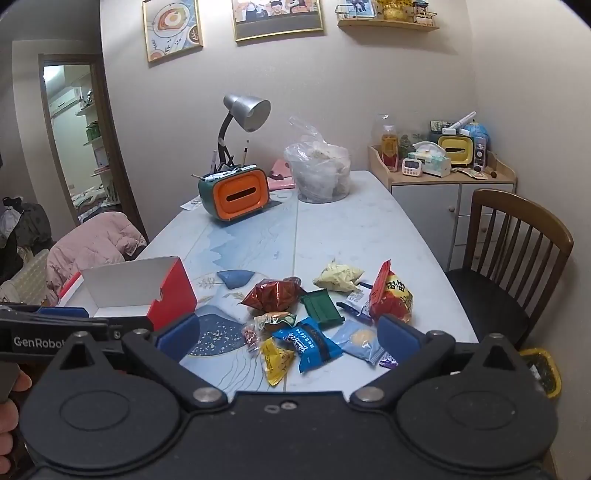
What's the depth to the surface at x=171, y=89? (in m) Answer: 1.046
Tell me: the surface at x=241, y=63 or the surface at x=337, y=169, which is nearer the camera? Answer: surface at x=337, y=169
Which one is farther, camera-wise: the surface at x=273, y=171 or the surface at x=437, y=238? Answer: surface at x=273, y=171
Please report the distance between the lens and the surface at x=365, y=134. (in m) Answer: 1.115
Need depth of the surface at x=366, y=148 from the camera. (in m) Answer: 1.146
